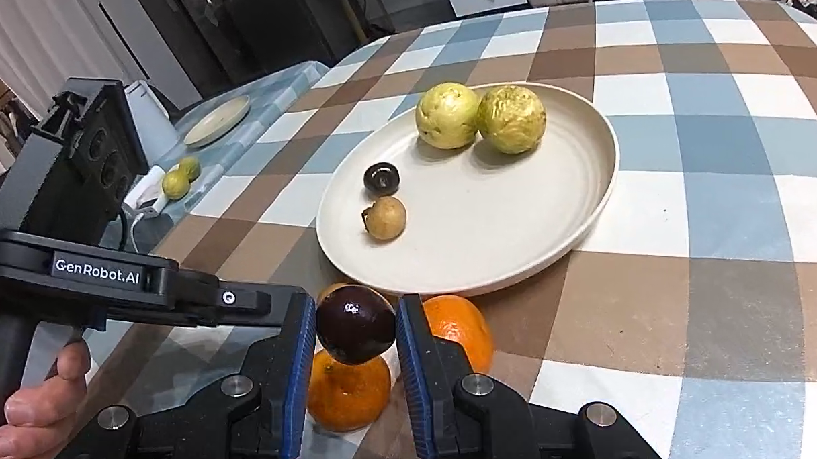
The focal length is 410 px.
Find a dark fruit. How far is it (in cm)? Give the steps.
Pixel: (355, 317)
Edge pixels: (355, 285), (355, 364)
Span in the image = 364 - 285 = 79 px
Physical span ~ 2.6 cm
Depth = focal length * physical span / span in the image = 410 * 2.6 / 79 = 13.5 cm
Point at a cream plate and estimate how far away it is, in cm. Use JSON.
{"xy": [228, 113], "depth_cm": 98.7}
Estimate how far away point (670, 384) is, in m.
0.12
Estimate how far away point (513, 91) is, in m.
0.25
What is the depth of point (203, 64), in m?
2.79
